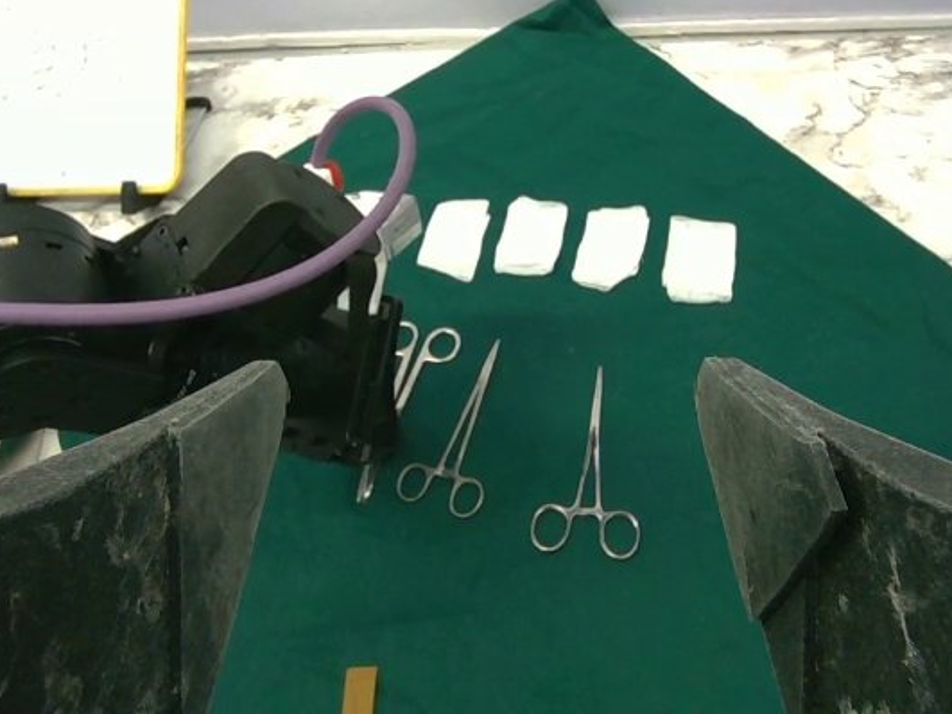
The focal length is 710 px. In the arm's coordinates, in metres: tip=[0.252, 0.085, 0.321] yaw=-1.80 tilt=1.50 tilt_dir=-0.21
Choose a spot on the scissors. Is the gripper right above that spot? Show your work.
Scissors: at (576, 508)
Spot straight below the gripper: (610, 631)
Error right in the picture ≈ -0.014 m
Error up in the picture ≈ 0.071 m
Picture right, in the arm's axes = (cos(yaw), sin(yaw)) = (cos(-1.80), sin(-1.80)) = (-0.227, -0.974)
Picture up, in the arm's axes = (-sin(yaw), cos(yaw)) = (0.974, -0.227)
Move = error right × picture right + error up × picture up = -0.014 × (-0.227, -0.974) + 0.071 × (0.974, -0.227) = (0.072, -0.002) m
New position = tip + move = (0.252, 0.085) + (0.072, -0.002) = (0.324, 0.083) m
Distance to move = √(0.072² + (-0.002)²) = 0.072 m
Lined up (within 0.02 m)? 0.072 ≥ 0.02, so no
